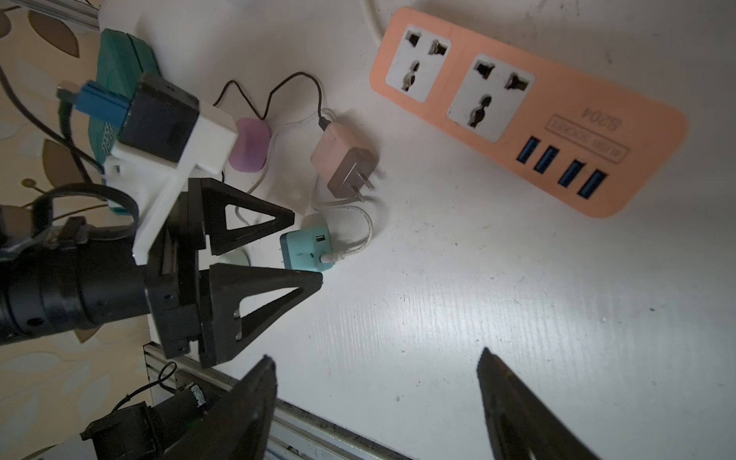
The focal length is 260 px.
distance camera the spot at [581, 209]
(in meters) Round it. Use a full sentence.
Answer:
In camera coordinates, the spot at [581, 209] has a depth of 0.12 m.
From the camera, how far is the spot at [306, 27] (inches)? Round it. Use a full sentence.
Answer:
The camera sees the spot at [306, 27] at a depth of 10 in.
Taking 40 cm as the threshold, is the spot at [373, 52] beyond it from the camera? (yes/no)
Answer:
no
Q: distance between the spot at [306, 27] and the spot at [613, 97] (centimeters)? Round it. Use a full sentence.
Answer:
A straight line from the spot at [306, 27] to the spot at [613, 97] would be 25 cm long.
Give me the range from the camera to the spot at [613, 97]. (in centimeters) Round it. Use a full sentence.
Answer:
Measured from the camera, the spot at [613, 97] is 11 cm away.
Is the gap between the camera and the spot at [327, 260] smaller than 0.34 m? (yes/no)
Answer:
yes
